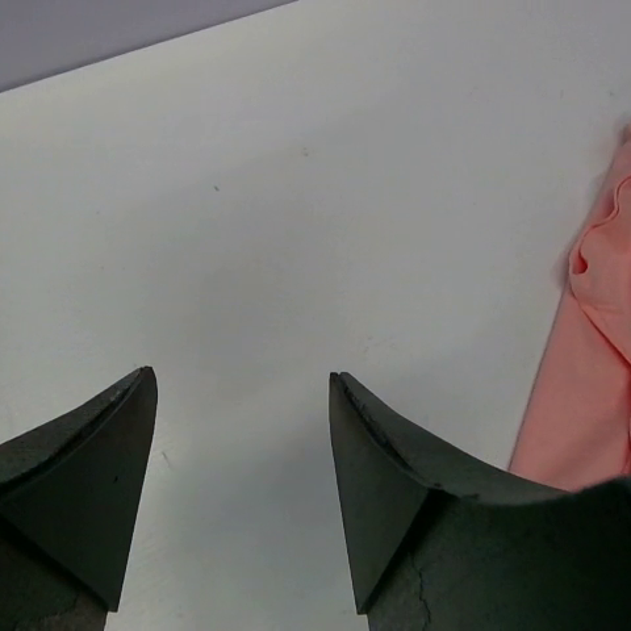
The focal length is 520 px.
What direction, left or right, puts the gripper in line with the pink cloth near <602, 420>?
Right for the pink cloth.

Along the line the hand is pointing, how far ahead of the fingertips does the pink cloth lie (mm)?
Roughly 112 mm.

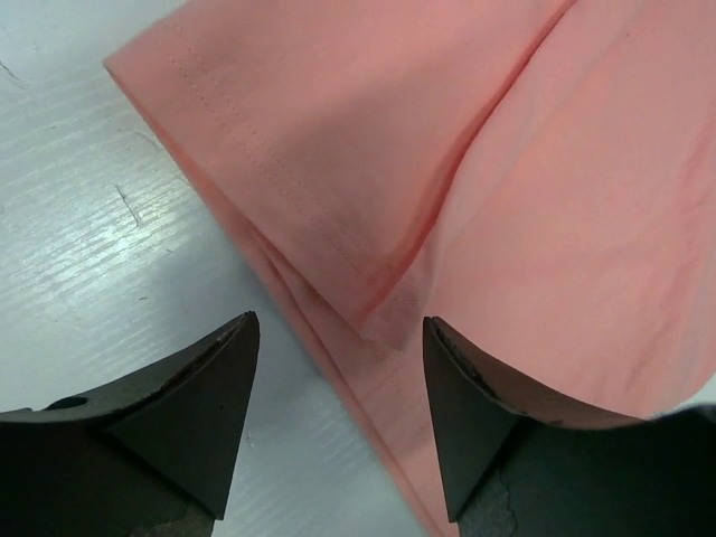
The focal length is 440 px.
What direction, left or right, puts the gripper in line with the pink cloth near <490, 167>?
Right for the pink cloth.

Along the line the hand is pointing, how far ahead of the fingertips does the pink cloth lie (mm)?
Roughly 72 mm.

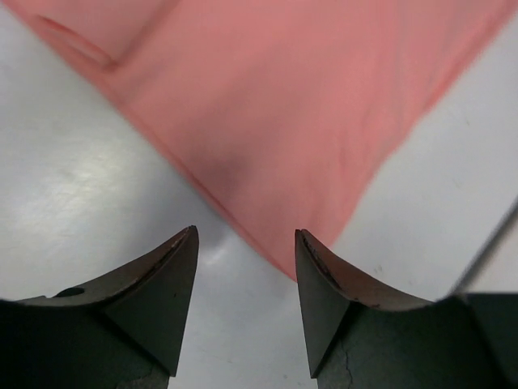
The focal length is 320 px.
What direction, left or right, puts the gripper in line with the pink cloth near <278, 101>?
Right for the pink cloth near <278, 101>.

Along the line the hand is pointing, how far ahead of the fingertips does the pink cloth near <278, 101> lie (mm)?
Roughly 119 mm.

